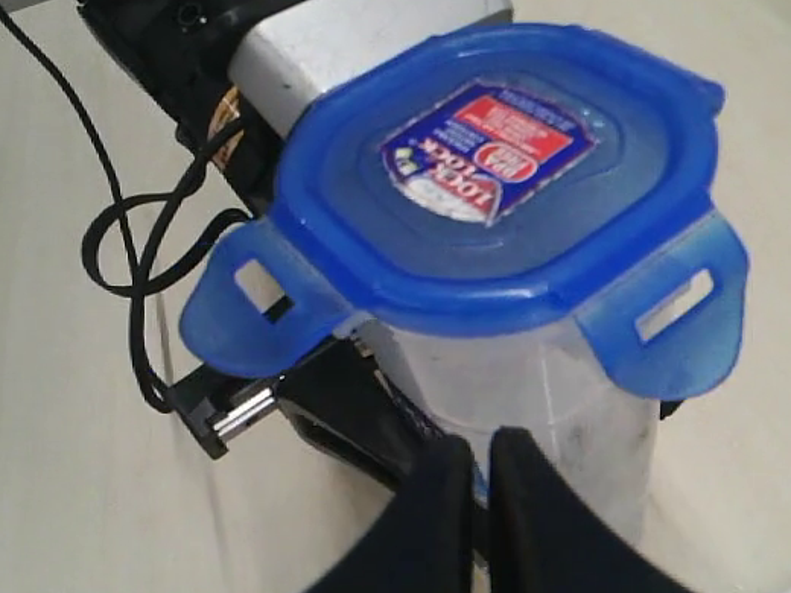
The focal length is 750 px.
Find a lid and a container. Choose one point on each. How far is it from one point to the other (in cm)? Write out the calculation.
Lid: at (475, 186), depth: about 13.4 cm
Container: at (492, 212), depth: about 13.0 cm
Gap across the image: about 0.6 cm
Depth gap = 13.4 - 13.0 = 0.4 cm
Distance = sqrt(gap across the image^2 + depth gap^2) = sqrt(0.6^2 + 0.4^2) = 0.7 cm
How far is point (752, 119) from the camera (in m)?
0.413
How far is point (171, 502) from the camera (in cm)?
31.5
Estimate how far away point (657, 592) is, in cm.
7.0
